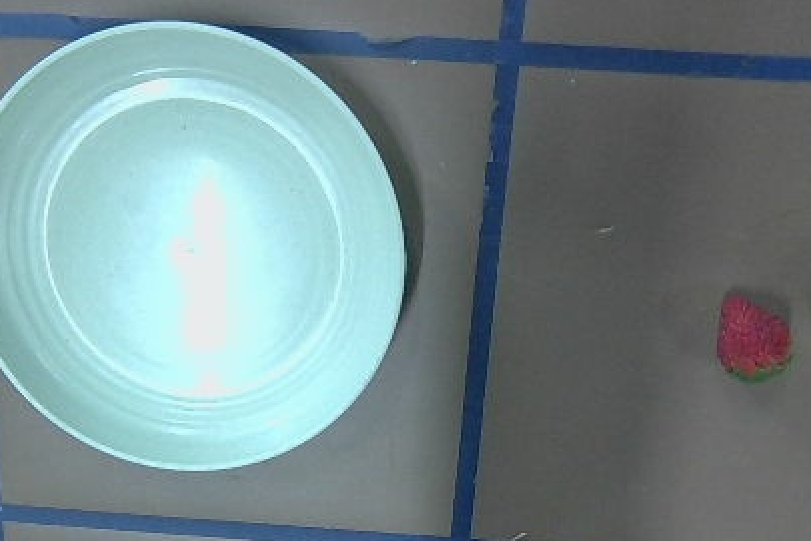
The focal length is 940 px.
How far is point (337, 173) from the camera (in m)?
0.41
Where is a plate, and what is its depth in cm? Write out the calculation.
Pixel: (183, 225)
Edges: (181, 23), (181, 467)
Span in the image = 467 - 23 = 444 px
Actual span ≈ 19.5 cm
Distance from the camera = focal length × actual span / span in the image = 940 × 19.5 / 444 = 41.3 cm
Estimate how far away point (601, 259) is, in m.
0.42
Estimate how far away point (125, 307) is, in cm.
43.4
